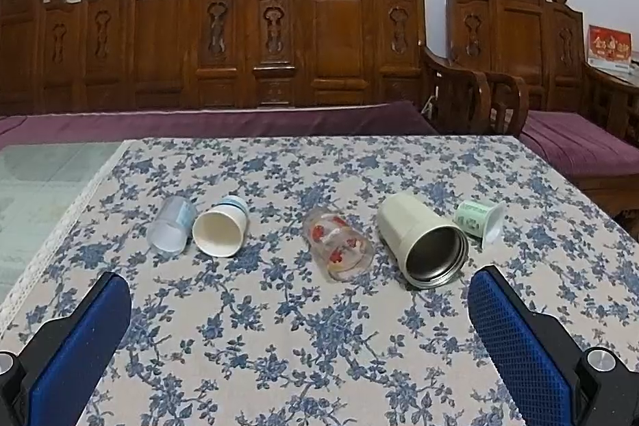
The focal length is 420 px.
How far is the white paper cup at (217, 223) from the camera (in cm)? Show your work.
Actual size: about 7.1 cm
Edges: (197, 218), (246, 232)
Apparent size = sqrt((246 - 197)^2 + (232 - 218)^2) = 51 px
Depth = focal length * actual size / apparent size = 420 * 7.1 / 51 = 58.5 cm
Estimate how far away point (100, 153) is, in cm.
90.2
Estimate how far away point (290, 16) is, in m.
1.56
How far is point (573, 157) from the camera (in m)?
1.11
